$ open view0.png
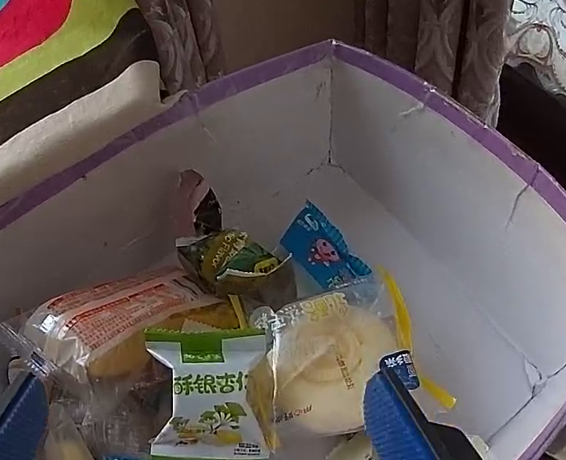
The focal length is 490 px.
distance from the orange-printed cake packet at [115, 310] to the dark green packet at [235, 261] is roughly 72 millimeters
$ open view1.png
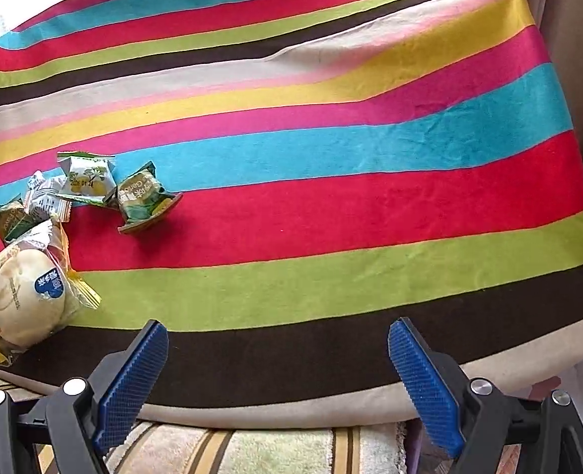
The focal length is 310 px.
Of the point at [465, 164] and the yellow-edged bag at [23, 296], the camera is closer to the yellow-edged bag at [23, 296].
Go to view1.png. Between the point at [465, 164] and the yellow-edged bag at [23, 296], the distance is 361 millimeters.
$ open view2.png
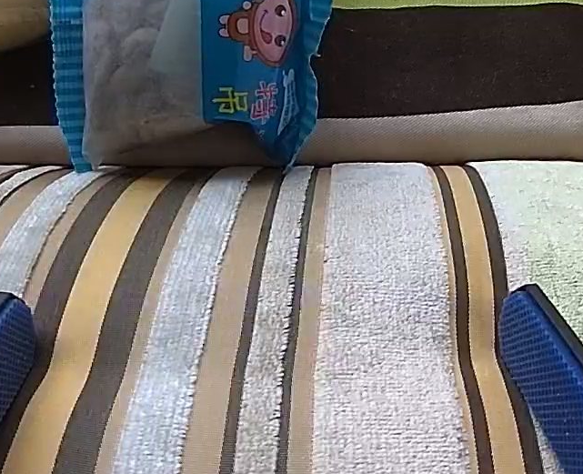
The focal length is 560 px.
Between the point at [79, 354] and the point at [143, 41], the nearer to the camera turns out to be the point at [79, 354].
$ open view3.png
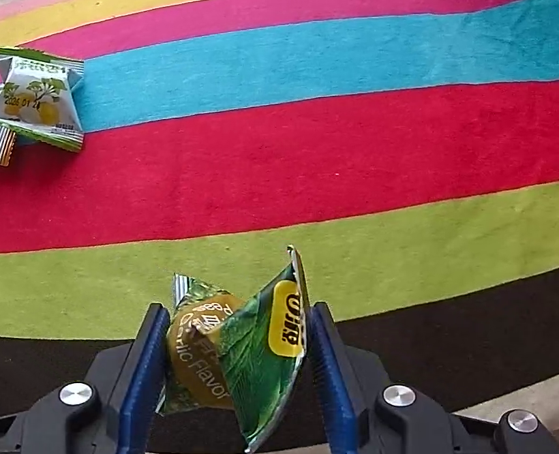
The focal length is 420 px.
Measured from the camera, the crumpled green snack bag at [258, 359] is 98 millimeters away.
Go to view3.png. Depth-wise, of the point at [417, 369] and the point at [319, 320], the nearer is the point at [319, 320].
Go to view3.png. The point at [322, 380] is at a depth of 96 millimeters.
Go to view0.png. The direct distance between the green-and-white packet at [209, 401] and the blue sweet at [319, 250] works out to 121 millimeters.
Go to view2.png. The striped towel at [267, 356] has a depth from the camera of 107 millimeters.
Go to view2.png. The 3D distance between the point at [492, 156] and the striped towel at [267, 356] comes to 107 millimeters.
